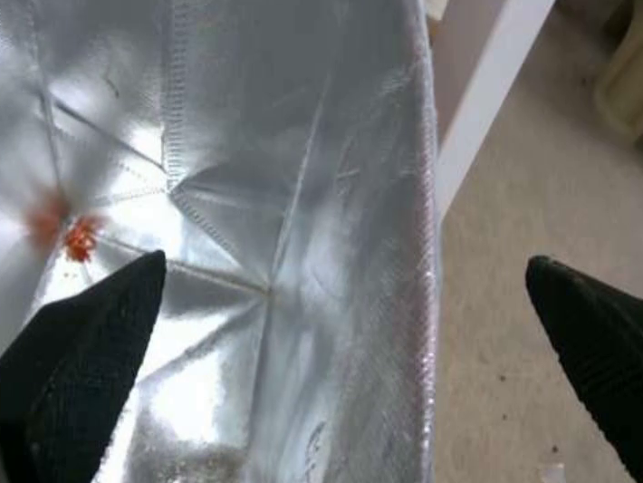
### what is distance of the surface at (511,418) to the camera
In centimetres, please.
40 cm.

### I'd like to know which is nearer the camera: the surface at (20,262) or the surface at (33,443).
The surface at (33,443).

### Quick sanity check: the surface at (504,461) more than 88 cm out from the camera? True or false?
False.

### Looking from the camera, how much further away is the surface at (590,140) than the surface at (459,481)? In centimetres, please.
30 cm.

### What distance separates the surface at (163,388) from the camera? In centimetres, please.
33 cm.

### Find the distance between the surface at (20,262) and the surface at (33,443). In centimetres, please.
32 cm.

